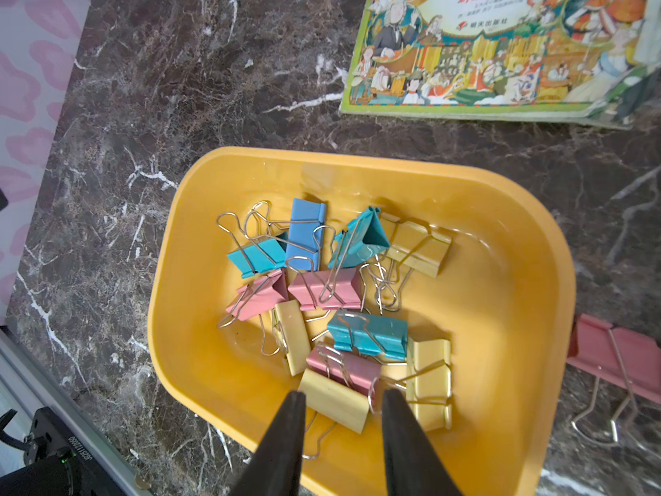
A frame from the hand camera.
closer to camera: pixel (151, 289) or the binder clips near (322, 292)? The binder clips near (322, 292)
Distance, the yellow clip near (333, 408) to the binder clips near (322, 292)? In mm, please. About 72 mm
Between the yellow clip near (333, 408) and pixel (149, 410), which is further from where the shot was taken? Pixel (149, 410)
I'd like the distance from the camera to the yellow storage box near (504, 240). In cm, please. About 16.1 cm
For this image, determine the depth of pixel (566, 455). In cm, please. About 15.2 cm
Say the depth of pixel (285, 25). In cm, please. About 27.1 cm
